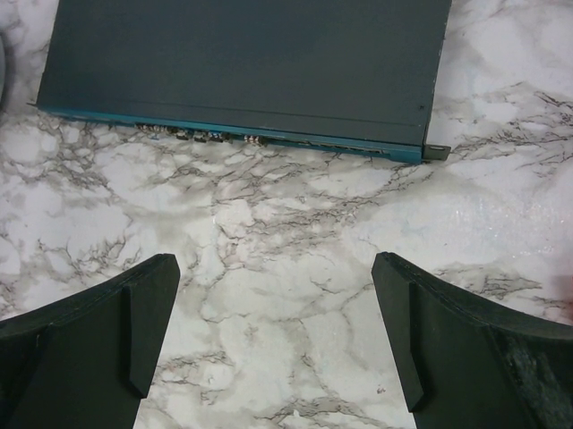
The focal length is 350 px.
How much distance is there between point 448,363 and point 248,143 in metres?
0.31

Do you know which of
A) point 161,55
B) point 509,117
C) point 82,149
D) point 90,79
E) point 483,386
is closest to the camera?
point 483,386

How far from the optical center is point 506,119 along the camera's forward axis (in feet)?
0.94

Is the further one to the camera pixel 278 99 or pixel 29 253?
pixel 29 253

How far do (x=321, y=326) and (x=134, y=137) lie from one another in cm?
30.7

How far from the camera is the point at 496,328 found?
6.9cm

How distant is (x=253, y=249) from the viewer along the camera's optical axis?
0.35 m

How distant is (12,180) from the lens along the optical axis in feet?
1.60

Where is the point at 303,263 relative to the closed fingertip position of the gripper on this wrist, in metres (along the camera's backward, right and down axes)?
(-0.187, 0.020, 0.025)

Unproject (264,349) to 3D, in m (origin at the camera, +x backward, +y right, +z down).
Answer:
(-0.342, -0.024, 0.130)

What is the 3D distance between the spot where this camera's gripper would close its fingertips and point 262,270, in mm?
204

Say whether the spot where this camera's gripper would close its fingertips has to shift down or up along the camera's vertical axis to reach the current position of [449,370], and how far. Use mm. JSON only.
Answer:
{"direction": "down", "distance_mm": 17}

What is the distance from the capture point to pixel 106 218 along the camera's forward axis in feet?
1.39

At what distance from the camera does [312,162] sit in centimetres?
34.1

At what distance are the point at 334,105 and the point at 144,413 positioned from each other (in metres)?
0.38

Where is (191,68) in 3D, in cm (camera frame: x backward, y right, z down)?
(-34.7, -9.7, -14.7)

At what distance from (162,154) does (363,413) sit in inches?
13.29

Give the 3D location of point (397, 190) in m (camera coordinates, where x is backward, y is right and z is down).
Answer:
(-0.312, 0.096, -0.023)

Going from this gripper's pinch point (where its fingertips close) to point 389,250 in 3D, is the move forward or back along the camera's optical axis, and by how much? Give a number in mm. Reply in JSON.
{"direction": "forward", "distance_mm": 161}

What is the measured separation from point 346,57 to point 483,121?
5.02 inches

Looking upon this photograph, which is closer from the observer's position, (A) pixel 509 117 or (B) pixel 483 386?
(B) pixel 483 386

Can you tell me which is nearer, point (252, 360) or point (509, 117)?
point (509, 117)

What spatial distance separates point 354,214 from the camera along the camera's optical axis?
323 mm

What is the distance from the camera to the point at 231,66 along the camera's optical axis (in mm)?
331

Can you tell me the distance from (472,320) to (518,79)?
29.1cm

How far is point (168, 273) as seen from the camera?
0.454 feet

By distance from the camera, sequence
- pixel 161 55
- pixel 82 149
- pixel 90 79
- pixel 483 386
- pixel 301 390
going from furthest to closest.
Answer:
pixel 82 149 → pixel 90 79 → pixel 161 55 → pixel 301 390 → pixel 483 386
